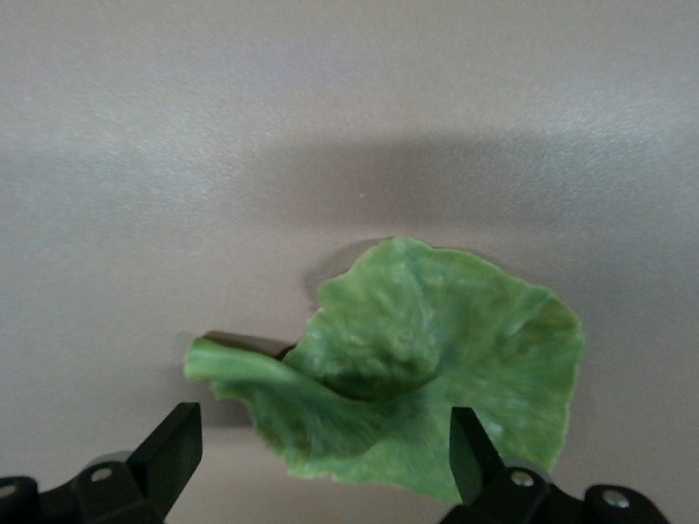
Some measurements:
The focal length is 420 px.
How would the gripper need to translate, in its own coordinates, for its tips to touch the lettuce at (437, 377) (cm)?
4.3 to the right, 1.9 up, 0.3 forward
